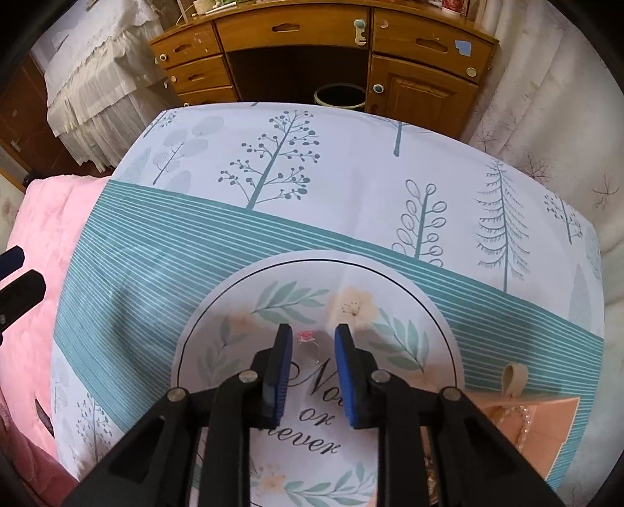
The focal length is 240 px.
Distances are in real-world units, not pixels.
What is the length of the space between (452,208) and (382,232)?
66 millimetres

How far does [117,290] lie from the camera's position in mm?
166

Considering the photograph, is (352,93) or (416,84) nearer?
(416,84)

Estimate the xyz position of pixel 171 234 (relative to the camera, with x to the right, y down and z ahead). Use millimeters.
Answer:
(-120, -29, 176)

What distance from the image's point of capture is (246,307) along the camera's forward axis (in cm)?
15.2

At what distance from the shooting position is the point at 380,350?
137 mm

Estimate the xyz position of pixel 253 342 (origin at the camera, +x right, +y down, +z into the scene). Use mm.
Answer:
(-39, 47, 145)

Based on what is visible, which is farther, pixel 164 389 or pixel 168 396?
pixel 164 389

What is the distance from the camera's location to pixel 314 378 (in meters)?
0.14

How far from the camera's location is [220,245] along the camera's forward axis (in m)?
0.17

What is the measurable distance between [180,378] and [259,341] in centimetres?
6.9

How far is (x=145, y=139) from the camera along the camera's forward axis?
0.759ft

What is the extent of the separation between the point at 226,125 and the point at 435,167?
0.22m

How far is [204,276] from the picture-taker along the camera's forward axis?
161 millimetres

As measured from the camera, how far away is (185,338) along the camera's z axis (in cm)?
14.8

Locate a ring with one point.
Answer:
[306,337]

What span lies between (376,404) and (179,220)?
19.6cm

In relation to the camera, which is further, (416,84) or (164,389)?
(416,84)
